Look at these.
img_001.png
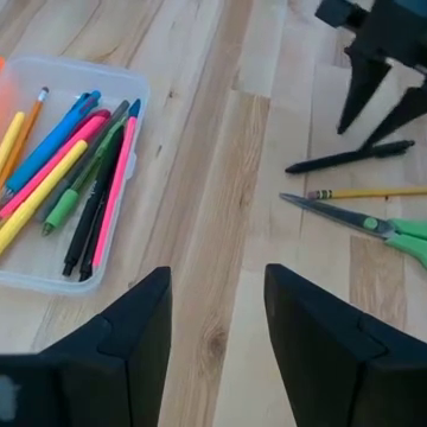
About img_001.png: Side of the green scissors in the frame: right.
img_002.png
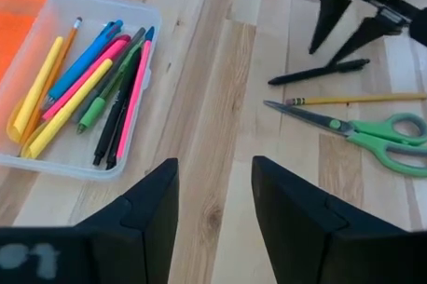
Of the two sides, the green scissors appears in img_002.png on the right.
